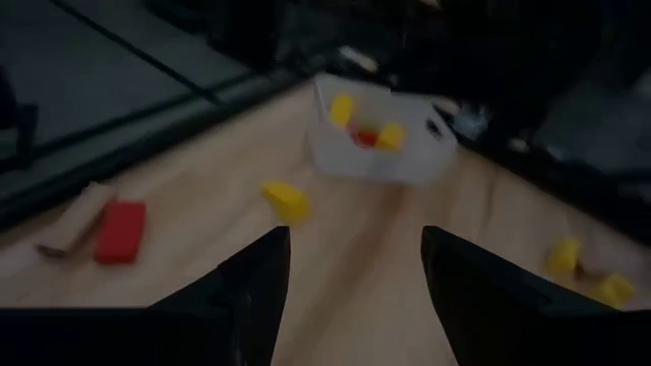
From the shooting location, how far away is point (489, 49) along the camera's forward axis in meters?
0.31

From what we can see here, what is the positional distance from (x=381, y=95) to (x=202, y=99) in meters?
1.76

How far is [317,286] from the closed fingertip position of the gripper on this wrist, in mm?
234

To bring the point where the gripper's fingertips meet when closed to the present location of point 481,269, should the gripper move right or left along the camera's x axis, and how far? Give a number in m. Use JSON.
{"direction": "right", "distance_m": 0.024}

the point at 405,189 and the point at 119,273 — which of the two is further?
the point at 405,189

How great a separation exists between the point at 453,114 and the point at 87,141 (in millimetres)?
1584

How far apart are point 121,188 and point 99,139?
1478 millimetres

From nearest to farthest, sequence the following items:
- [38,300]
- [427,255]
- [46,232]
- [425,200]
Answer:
[427,255]
[38,300]
[46,232]
[425,200]

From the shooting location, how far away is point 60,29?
2110 mm

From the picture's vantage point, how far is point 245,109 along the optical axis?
1.673 ft

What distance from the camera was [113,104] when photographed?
174.8 cm

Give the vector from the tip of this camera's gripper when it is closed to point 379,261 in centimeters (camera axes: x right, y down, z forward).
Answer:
(4.9, 6.7, 26.5)

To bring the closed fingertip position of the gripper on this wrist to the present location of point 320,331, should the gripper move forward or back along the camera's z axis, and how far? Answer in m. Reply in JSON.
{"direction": "forward", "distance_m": 0.186}

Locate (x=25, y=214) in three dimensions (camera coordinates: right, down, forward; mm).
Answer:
(-265, 24, 286)

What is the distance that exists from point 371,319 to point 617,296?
33.3 centimetres

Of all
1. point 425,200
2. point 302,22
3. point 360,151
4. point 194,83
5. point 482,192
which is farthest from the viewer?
point 302,22

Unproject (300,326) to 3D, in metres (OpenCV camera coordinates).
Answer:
(-0.024, 0.126, 0.293)

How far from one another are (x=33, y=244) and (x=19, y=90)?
191.9 centimetres

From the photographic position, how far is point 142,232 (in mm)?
315

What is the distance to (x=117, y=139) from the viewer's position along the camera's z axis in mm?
1566

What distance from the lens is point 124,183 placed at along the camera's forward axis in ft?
1.14

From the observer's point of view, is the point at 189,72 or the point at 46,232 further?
the point at 189,72

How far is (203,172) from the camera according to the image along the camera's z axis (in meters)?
0.39

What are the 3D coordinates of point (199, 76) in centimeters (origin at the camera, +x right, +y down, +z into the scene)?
(-85.6, -73.4, 219.6)

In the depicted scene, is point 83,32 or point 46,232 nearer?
point 46,232

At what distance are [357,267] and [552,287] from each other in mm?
301

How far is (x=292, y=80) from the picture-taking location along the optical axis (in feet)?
1.99
